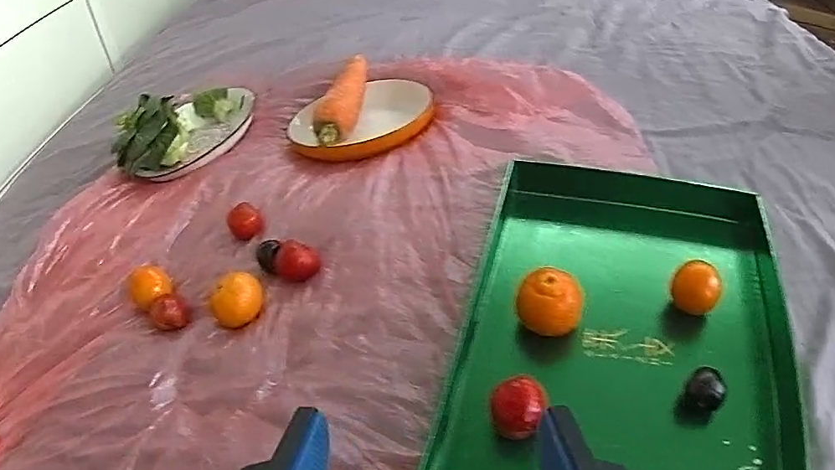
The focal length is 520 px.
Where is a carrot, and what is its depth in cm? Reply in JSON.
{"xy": [340, 100], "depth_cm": 53.8}
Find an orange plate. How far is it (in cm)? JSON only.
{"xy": [401, 134], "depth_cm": 52.1}
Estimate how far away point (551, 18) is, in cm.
74.9
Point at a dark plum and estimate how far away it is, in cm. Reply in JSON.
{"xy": [705, 388], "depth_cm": 27.4}
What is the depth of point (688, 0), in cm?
81.8
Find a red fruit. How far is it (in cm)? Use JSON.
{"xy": [517, 406], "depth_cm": 27.8}
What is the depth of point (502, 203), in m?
0.392
